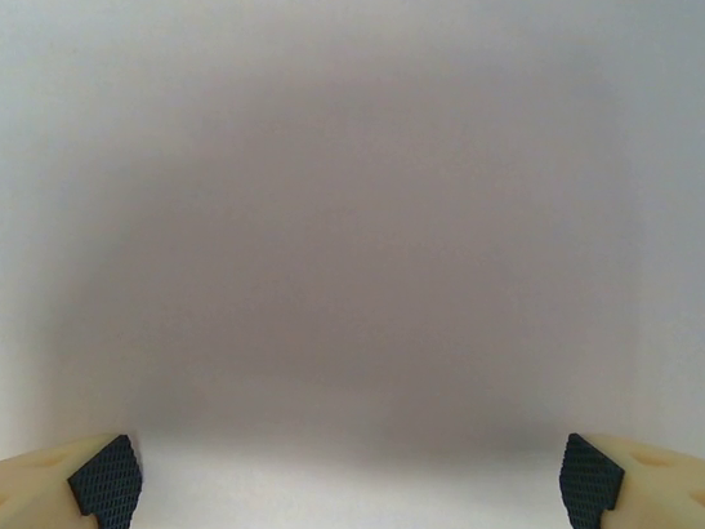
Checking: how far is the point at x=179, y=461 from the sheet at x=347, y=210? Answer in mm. about 56 mm
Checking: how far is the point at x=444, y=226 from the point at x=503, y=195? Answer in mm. about 12 mm
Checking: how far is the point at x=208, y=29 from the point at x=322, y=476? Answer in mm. about 83 mm
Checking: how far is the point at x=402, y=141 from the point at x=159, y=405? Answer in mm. about 65 mm
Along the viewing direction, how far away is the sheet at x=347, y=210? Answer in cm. about 9.0 cm
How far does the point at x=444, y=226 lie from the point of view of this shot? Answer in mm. about 92 mm
